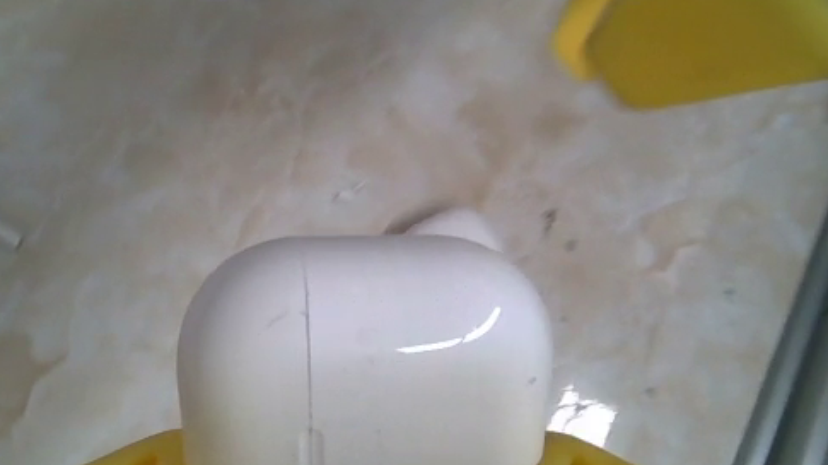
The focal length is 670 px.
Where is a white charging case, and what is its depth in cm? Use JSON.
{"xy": [364, 376], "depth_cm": 6.8}
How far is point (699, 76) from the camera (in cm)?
10.3
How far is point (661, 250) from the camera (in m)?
0.34
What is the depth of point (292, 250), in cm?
7.4
